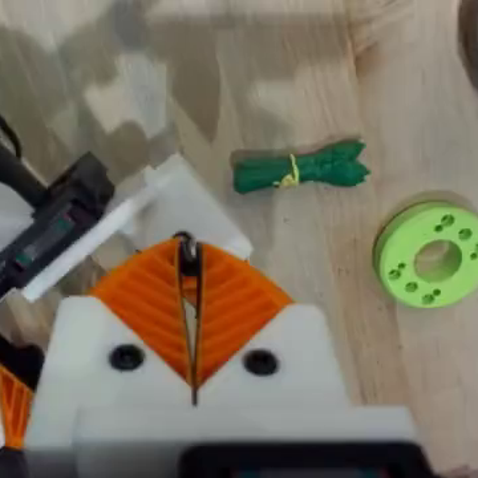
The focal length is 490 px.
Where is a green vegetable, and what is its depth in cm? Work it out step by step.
Location: (302, 169)
Edge pixels: (234, 184), (358, 162)
Apparent size = sqrt((358 - 234)**2 + (184 - 162)**2) = 126 px
Physical size ~ 9.2 cm
Distance = focal length * physical size / apparent size = 490 * 9.2 / 126 = 35.8 cm
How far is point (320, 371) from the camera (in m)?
0.115
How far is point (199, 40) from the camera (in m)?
0.348
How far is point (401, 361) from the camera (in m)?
0.442
